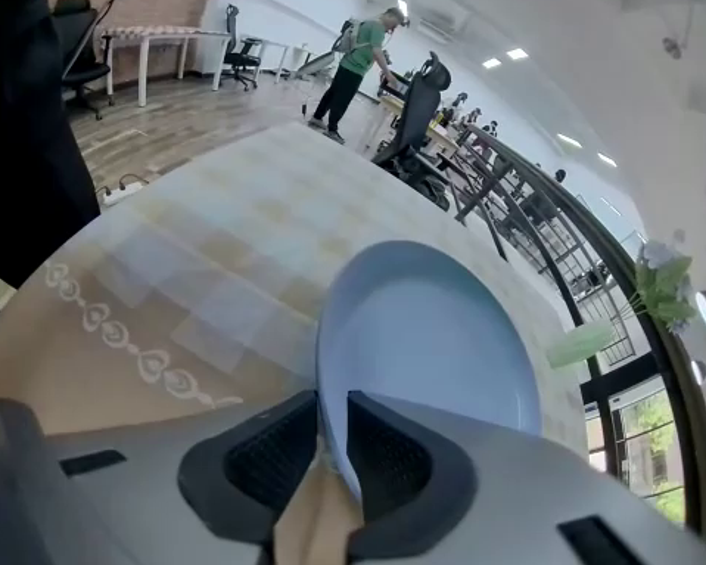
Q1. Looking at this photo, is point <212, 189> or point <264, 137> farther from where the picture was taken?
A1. Point <264, 137>

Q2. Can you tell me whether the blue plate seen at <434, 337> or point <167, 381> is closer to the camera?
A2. Point <167, 381>

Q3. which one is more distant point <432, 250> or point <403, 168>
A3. Point <403, 168>

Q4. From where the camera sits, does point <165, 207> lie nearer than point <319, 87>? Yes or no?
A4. Yes

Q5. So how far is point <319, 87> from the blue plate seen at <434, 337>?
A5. 546.5 cm

